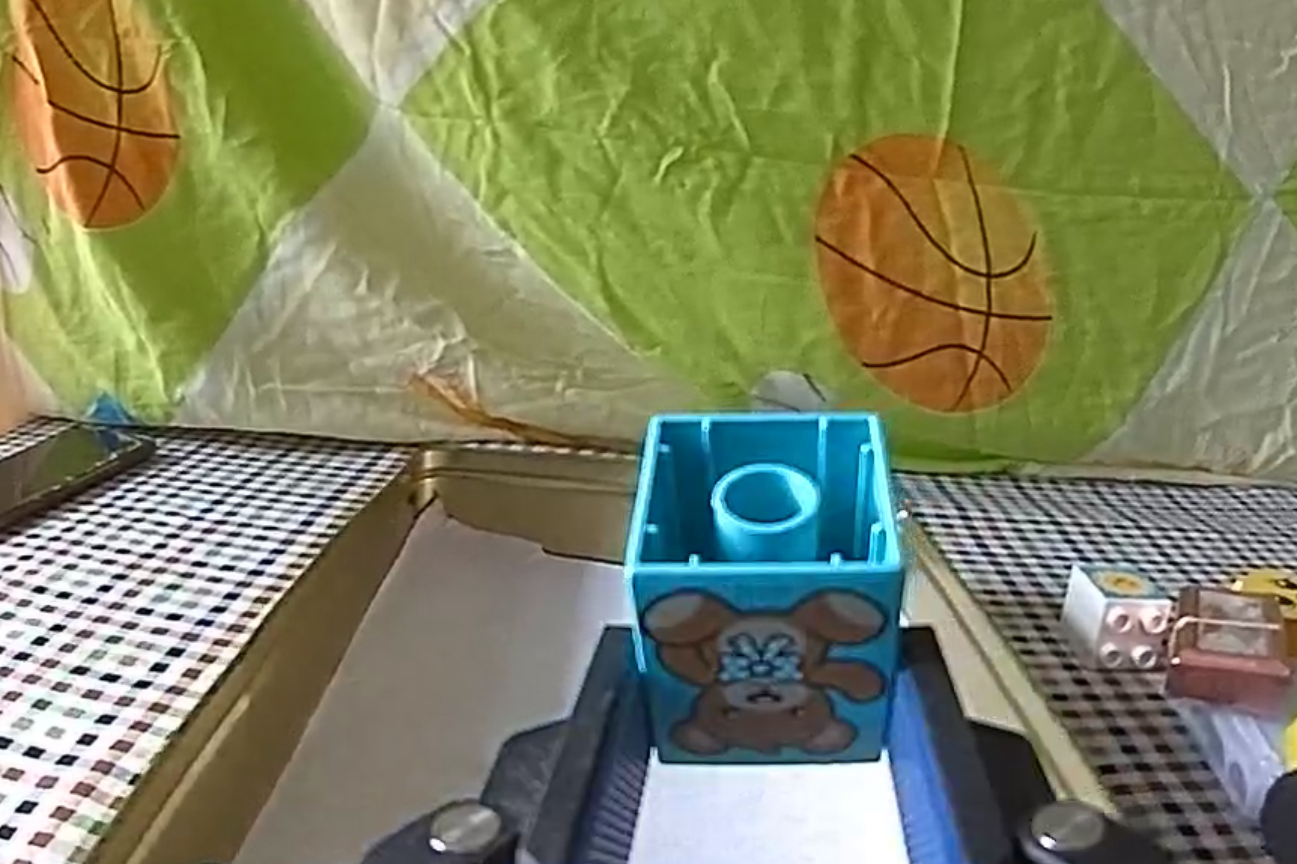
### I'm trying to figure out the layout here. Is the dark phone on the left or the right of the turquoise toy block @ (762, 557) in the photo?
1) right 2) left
2)

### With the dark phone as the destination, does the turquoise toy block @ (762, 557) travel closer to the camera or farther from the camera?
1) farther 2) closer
1)

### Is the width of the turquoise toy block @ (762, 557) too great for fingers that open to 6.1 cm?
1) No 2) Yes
1)

